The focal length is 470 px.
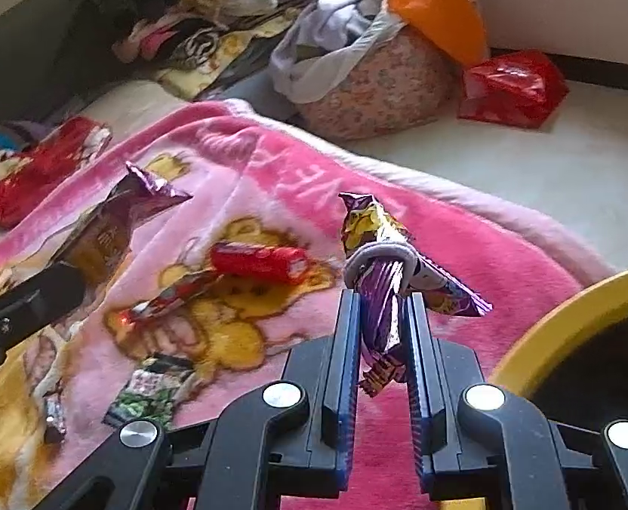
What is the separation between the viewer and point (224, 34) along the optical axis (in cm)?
165.0

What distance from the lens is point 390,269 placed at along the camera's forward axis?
0.126m

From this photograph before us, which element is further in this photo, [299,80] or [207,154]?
[299,80]

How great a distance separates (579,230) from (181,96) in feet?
4.577

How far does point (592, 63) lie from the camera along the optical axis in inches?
48.73

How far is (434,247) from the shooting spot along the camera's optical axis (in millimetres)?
344

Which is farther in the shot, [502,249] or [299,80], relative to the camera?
[299,80]

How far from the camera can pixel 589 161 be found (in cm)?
105.5

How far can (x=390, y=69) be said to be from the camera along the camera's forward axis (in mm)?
1378

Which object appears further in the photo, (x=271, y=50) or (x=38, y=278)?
(x=271, y=50)

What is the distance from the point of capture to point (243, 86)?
5.450 ft

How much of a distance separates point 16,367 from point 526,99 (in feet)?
4.622

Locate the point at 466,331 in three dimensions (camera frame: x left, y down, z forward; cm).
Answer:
(-9.6, 5.1, 28.4)

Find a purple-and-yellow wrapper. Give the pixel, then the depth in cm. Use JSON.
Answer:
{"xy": [385, 256], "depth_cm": 12.9}

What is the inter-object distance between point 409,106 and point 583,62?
63.1 centimetres

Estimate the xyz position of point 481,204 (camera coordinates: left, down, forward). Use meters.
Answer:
(-0.141, -0.042, 0.372)

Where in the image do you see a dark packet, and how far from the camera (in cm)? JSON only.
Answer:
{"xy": [150, 387], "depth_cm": 33.4}

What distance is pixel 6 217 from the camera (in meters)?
1.000

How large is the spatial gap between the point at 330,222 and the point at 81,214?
0.527 metres
